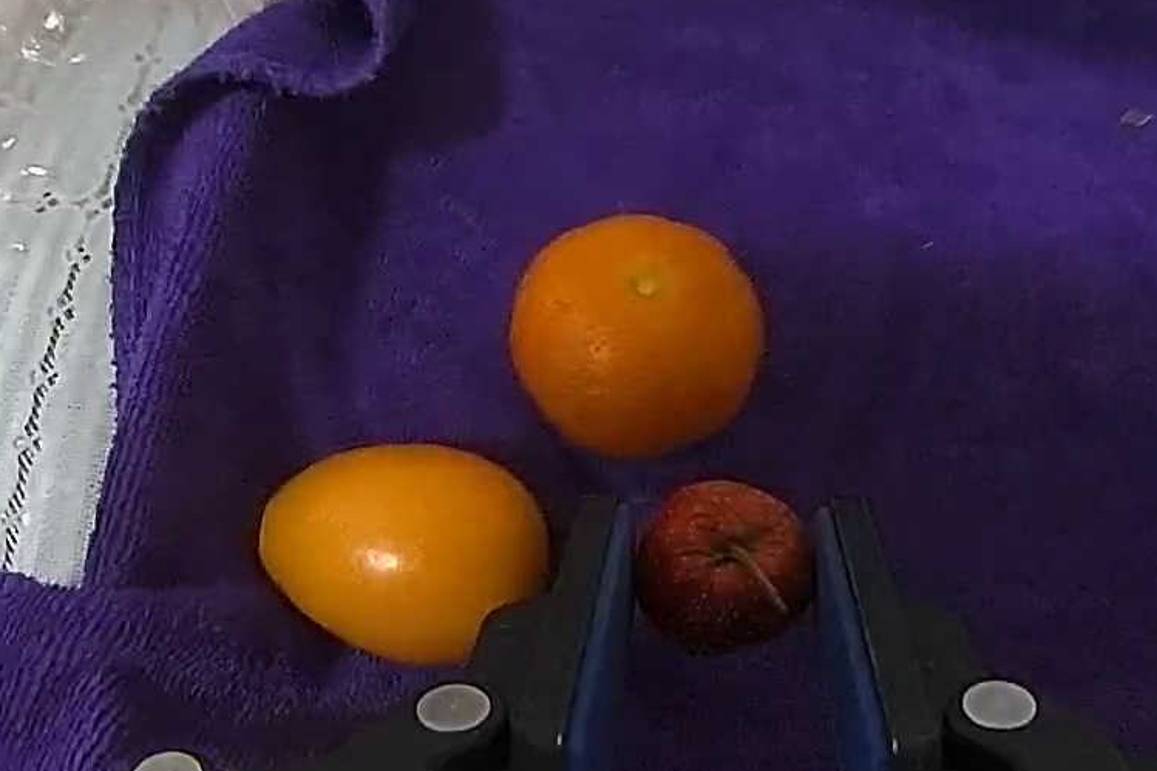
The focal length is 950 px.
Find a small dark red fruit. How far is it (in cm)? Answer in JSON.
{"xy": [722, 569], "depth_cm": 11.6}
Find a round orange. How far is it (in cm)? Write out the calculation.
Pixel: (635, 331)
Opposite edges: (516, 377), (755, 293)
Span in the image = sqrt((755 - 516)^2 + (377 - 293)^2) = 253 px
Physical span ≈ 4.0 cm
Depth = focal length * physical span / span in the image = 950 * 4.0 / 253 = 15.0 cm
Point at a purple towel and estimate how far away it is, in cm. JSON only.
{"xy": [969, 201], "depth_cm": 21.0}
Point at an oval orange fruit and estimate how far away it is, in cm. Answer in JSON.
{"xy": [400, 549], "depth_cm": 11.6}
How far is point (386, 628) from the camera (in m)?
0.12
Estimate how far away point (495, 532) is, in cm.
12.1
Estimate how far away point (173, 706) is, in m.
0.09
